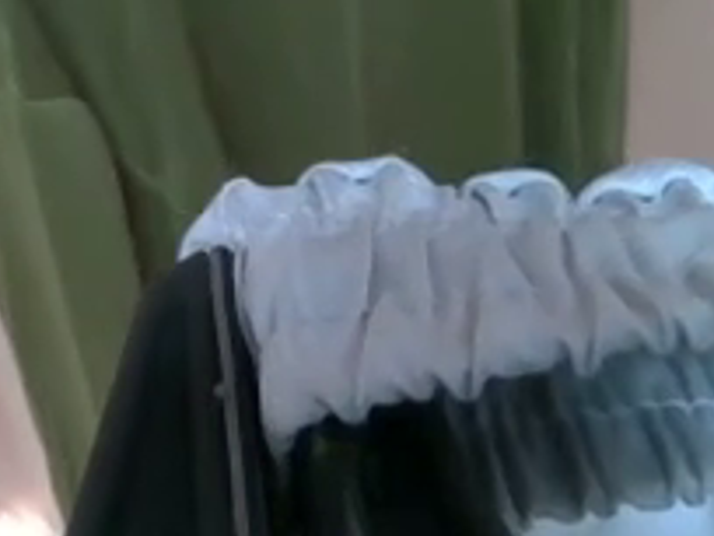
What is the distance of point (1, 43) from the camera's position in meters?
0.450

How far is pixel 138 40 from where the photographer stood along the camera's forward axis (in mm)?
488

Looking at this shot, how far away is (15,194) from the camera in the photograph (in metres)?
0.490

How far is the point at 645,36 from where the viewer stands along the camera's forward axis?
2.833 ft

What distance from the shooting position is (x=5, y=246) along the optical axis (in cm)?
51.0

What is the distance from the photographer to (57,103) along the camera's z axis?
0.475 meters

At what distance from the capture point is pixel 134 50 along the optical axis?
489mm

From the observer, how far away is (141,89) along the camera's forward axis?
498 mm

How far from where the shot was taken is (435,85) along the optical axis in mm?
615
